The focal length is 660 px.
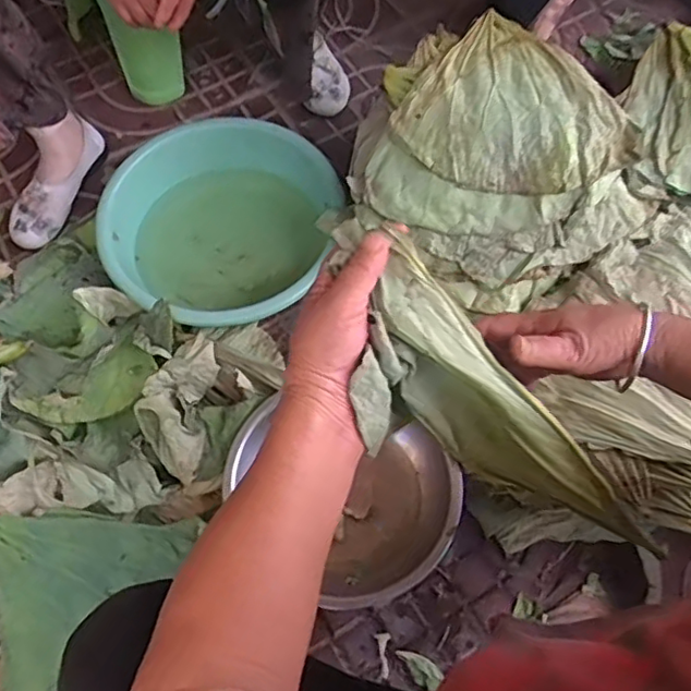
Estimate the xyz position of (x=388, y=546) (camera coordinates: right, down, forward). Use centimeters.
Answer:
(5.3, 24.7, 80.2)

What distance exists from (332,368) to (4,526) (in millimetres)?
573

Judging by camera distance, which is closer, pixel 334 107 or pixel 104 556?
pixel 104 556

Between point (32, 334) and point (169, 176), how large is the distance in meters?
0.301

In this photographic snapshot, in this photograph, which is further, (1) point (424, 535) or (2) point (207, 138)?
(2) point (207, 138)

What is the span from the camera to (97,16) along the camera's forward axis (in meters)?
1.145

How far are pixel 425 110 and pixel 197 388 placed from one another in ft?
1.494

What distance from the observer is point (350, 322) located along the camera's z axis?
1.309 ft

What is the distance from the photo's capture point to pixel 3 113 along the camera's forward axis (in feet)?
2.944

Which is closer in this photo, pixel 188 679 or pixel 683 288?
pixel 188 679

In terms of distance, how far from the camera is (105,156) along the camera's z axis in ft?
3.586

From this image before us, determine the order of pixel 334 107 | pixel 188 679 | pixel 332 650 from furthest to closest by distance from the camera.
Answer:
pixel 334 107, pixel 332 650, pixel 188 679

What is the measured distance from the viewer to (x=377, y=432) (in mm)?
417

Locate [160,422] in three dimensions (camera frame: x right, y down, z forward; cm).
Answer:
(-22.8, 9.5, 80.3)

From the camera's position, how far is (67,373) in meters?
0.819

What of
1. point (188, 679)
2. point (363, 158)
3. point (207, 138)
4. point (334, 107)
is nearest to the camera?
point (188, 679)

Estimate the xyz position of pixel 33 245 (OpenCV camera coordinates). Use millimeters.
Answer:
(-480, -153, 1003)

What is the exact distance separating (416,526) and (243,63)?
85.8 centimetres

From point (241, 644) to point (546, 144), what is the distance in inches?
26.11

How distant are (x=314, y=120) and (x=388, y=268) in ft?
2.554

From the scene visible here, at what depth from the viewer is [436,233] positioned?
0.814 meters

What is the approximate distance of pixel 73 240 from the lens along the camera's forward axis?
999mm

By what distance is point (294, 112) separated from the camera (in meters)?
1.127
